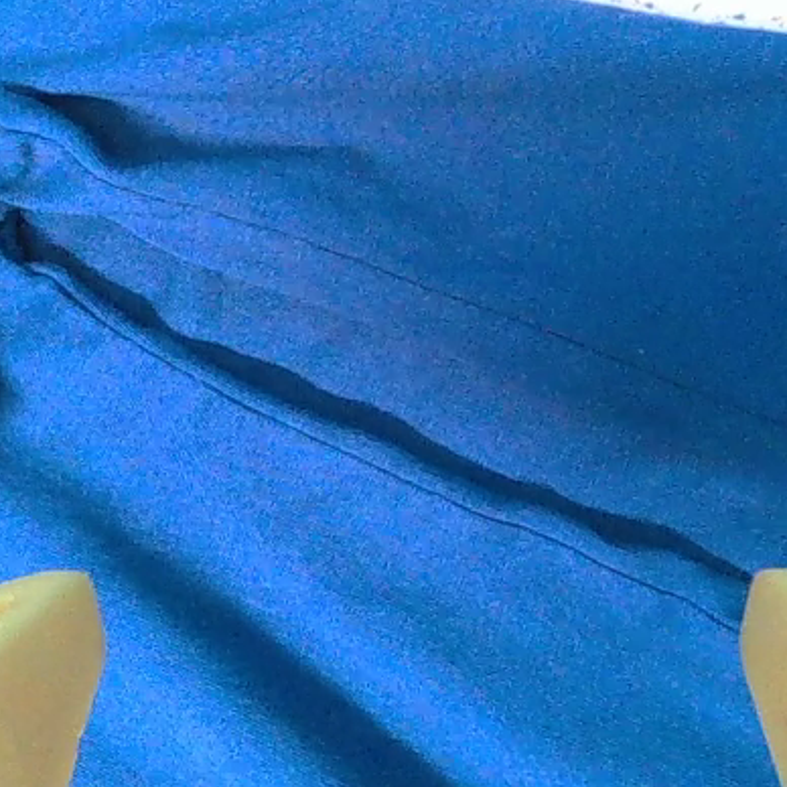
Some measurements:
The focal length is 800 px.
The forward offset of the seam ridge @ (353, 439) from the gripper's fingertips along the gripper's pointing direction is 7.7 cm.
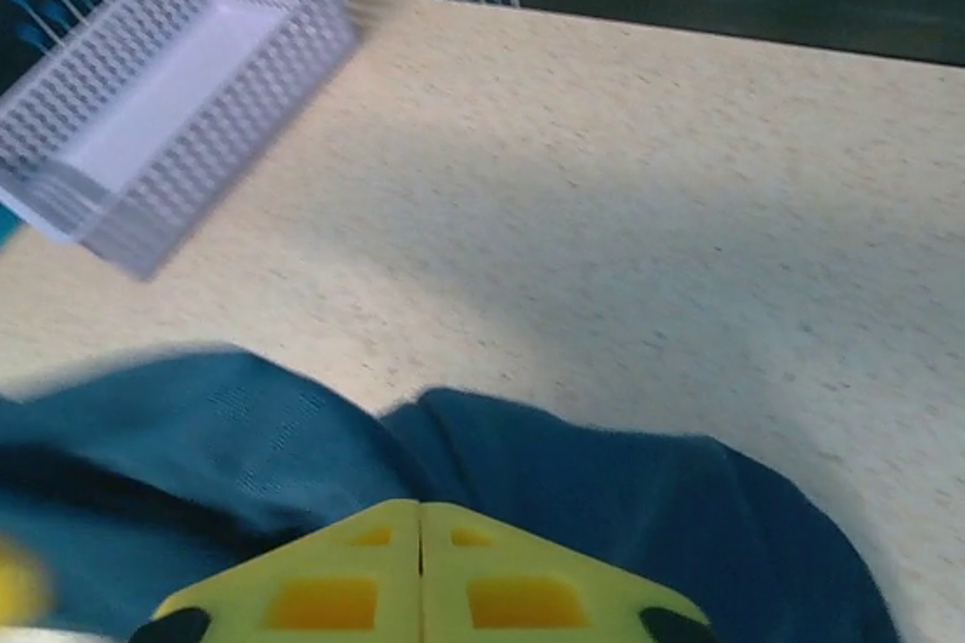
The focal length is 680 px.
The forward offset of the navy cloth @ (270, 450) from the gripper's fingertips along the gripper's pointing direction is 3.9 cm.
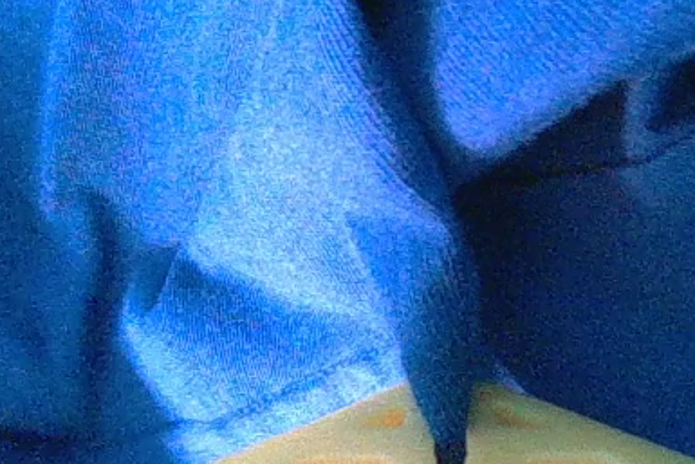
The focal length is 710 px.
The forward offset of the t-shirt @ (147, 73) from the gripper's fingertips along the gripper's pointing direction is 6.7 cm.
